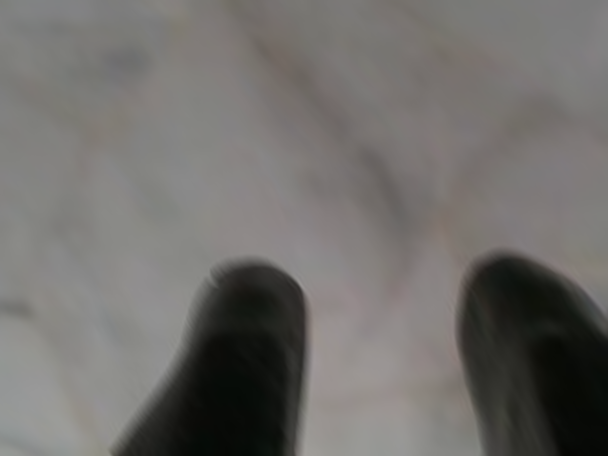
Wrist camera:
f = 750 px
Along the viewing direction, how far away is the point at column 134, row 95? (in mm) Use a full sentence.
The point at column 134, row 95 appears at a camera distance of 699mm.
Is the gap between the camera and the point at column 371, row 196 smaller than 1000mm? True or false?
true
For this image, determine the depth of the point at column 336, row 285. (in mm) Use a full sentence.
The point at column 336, row 285 is at a depth of 658mm.
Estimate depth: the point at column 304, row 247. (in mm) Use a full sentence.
The z-distance from the camera to the point at column 304, row 247 is 664mm.
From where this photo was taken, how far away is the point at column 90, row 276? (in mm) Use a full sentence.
The estimated depth of the point at column 90, row 276 from the camera is 692mm.
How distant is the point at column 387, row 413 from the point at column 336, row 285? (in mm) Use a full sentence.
A string stretched from the point at column 336, row 285 to the point at column 387, row 413 would measure 120mm.
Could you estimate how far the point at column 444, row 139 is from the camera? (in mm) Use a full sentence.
From the viewpoint of this photo, the point at column 444, row 139 is 652mm away.
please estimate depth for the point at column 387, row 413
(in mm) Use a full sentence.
The point at column 387, row 413 lies at roughly 645mm from the camera.
